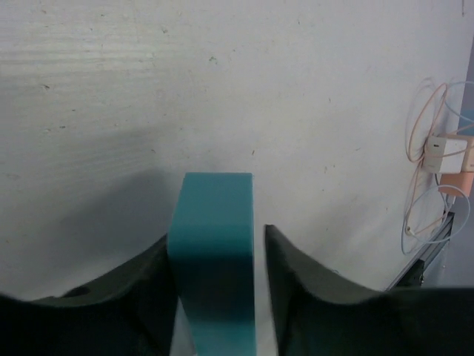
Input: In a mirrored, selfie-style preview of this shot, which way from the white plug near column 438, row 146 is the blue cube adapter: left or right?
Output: right
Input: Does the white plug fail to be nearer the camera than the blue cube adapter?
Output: yes
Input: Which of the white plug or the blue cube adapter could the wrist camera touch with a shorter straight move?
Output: the blue cube adapter
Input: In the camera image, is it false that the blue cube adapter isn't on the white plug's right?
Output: no
